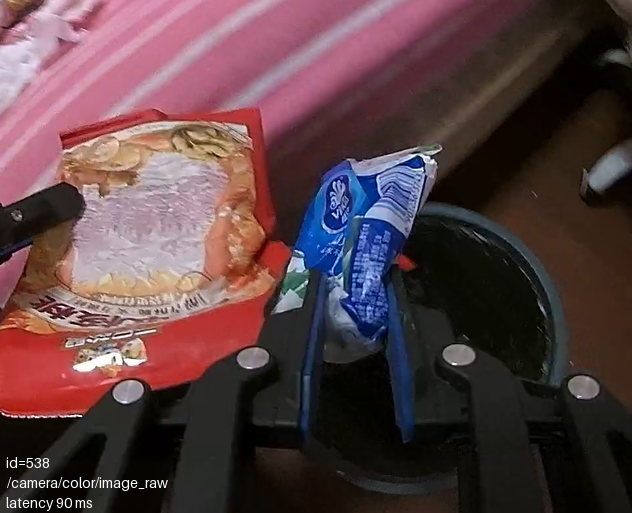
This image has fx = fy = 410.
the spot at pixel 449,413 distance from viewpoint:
6.8 cm
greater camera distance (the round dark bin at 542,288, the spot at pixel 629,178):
The spot at pixel 629,178
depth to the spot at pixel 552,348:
29.4 cm
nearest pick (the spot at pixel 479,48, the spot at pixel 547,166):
The spot at pixel 479,48
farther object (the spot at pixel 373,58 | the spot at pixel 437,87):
The spot at pixel 437,87
